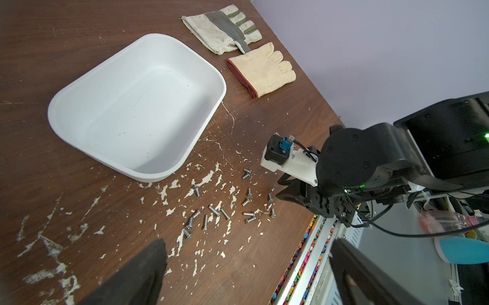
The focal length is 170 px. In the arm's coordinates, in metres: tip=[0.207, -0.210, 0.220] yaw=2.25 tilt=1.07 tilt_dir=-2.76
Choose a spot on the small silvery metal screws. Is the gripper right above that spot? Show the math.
Small silvery metal screws: at (214, 210)
Going straight down, the gripper lands at: (181, 252)
Offset right in the picture ≈ 0.044 m
Offset up in the picture ≈ 0.059 m
Picture right, in the arm's axes = (cos(yaw), sin(yaw)) = (cos(2.25), sin(2.25)) = (-0.628, 0.778)
Picture up, in the arm's axes = (-sin(yaw), cos(yaw)) = (-0.778, -0.628)
Move = offset right × picture right + offset up × picture up = 0.044 × (-0.628, 0.778) + 0.059 × (-0.778, -0.628) = (-0.074, -0.003) m
Target = tip + move = (0.207, -0.210) + (-0.074, -0.003) = (0.133, -0.213) m
Length of the move = √((-0.074)² + (-0.003)²) = 0.074 m
Lined up (within 0.02 m)? 0.074 ≥ 0.02, so no
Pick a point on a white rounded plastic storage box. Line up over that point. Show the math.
White rounded plastic storage box: at (138, 105)
Going straight down, the gripper lands at: (181, 252)
Offset right in the picture ≈ -0.114 m
Offset up in the picture ≈ 0.211 m
Picture right, in the arm's axes = (cos(yaw), sin(yaw)) = (cos(2.25), sin(2.25)) = (-0.628, 0.778)
Picture up, in the arm's axes = (-sin(yaw), cos(yaw)) = (-0.778, -0.628)
Move = offset right × picture right + offset up × picture up = -0.114 × (-0.628, 0.778) + 0.211 × (-0.778, -0.628) = (-0.093, -0.221) m
Target = tip + move = (0.207, -0.210) + (-0.093, -0.221) = (0.114, -0.431) m
Length of the move = √((-0.093)² + (-0.221)²) = 0.240 m
Lined up to begin with (within 0.02 m)? 0.240 ≥ 0.02, so no
